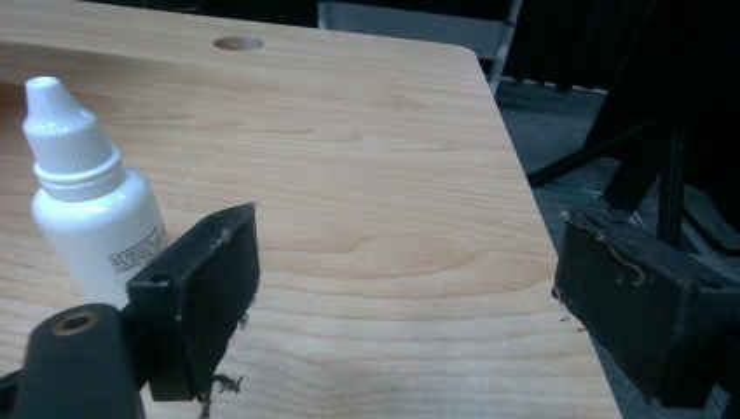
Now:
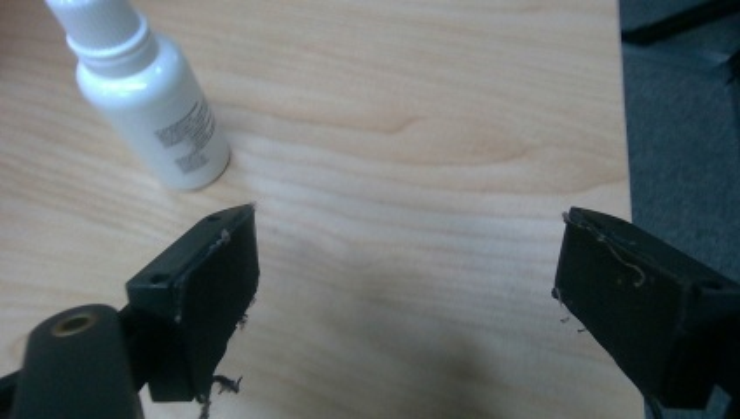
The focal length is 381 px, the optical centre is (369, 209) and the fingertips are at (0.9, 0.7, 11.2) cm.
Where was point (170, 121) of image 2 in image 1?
[126, 245]
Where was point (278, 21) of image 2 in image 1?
[231, 167]
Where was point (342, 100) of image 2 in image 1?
[296, 227]
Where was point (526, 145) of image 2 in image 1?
[470, 252]
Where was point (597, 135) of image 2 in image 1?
[527, 239]
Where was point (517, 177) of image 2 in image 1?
[469, 280]
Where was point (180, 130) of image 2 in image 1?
[136, 253]
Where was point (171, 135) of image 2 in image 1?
[126, 259]
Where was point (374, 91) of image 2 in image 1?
[325, 218]
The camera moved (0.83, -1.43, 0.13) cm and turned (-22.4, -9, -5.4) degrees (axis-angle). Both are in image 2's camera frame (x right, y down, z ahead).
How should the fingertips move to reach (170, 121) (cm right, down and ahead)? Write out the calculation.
In image 1: (126, 245)
Lens distortion: small
Corrected for the turn = (126, 245) rotated by (22.4, 9, 5.4) degrees = (199, 76)
Parallax in y = 76 - 121 = -45 px
Pixels from centre = 76 - 209 = -133 px
Depth = (focal length × move down - pixels from centre × move ahead) / parallax = (381 × (-1.43) - (-133) × 0.13) / (-45) = (-544.83 - (-17.29)) / (-45) = -527.54 / (-45) = 11.7 cm
Right of the camera = (x - centre x) × depth / focal length = (170 - 369) × 11.7 / 381 = -6.1 cm
Down from the camera = (y - centre y) × depth / focal length = (121 - 209) × 11.7 / 381 = -2.7 cm
Offset = (right, down, depth) - fingertips = (-6.1, -2.7, 11.7) - (0.9, 0.7, 11.2) = (-7.0, -3.4, 0.5) cm
Would the fingertips close on that exact spot? no
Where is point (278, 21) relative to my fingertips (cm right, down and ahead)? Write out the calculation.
In image 1: (231, 167)
Lens distortion: small
Corrected for the turn = (231, 167) rotated by (22.4, 9, 5.4) degrees = (295, -5)
Parallax in y = -5 - 21 = -26 px
Pixels from centre = -5 - 209 = -214 px
Depth = (focal length × move down - pixels from centre × move ahead) / parallax = (381 × (-1.43) - (-214) × 0.13) / (-26) = (-544.83 - (-27.82)) / (-26) = -517.01 / (-26) = 19.9 cm
Right of the camera = (x - centre x) × depth / focal length = (278 - 369) × 19.9 / 381 = -4.8 cm
Down from the camera = (y - centre y) × depth / focal length = (21 - 209) × 19.9 / 381 = -9.8 cm
Offset = (right, down, depth) - fingertips = (-4.8, -9.8, 19.9) - (0.9, 0.7, 11.2) = (-5.7, -10.5, 8.7) cm
Would the fingertips close on that exact spot? no
